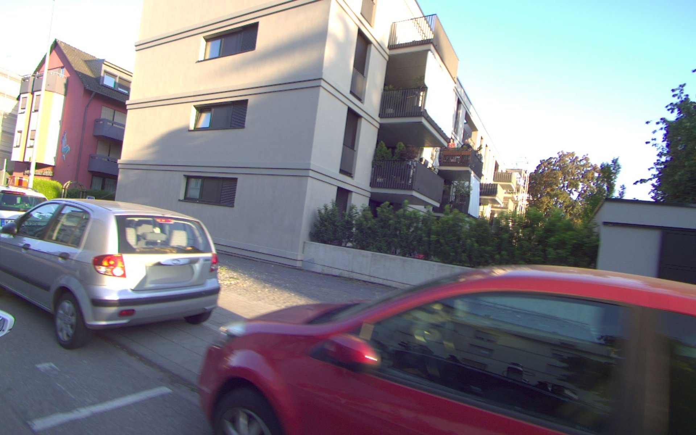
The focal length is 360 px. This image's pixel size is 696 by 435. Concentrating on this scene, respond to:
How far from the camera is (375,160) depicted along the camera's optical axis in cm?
1524

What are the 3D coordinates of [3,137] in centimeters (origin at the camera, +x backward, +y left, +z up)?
(-3986, 3853, 965)

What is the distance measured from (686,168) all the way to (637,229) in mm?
11963

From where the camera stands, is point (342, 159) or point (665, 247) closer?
point (665, 247)

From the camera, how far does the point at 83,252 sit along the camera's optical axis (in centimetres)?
365

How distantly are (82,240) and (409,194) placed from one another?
39.3 feet

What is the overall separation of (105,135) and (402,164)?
25554mm

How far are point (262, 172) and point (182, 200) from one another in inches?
190

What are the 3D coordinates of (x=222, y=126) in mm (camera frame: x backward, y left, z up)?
(-14408, 5107, 3915)

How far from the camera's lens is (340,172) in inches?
535

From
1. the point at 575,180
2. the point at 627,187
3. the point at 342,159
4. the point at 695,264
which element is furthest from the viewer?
the point at 575,180

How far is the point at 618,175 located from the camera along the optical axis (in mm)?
15980

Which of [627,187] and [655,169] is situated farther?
[655,169]

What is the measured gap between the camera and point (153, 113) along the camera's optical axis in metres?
16.7

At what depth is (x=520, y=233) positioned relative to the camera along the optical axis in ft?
27.9

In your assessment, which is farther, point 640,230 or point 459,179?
point 459,179

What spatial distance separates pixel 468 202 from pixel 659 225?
15.3 m

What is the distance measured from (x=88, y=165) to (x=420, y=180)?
2773 cm

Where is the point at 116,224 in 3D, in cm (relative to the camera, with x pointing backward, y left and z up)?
(-376, 245, 3)

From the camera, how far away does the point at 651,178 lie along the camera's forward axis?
18794 mm

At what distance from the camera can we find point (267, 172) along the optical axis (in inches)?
495

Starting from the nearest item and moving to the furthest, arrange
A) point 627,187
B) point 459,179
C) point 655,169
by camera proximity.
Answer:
1. point 627,187
2. point 655,169
3. point 459,179

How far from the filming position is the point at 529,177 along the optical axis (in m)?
54.1
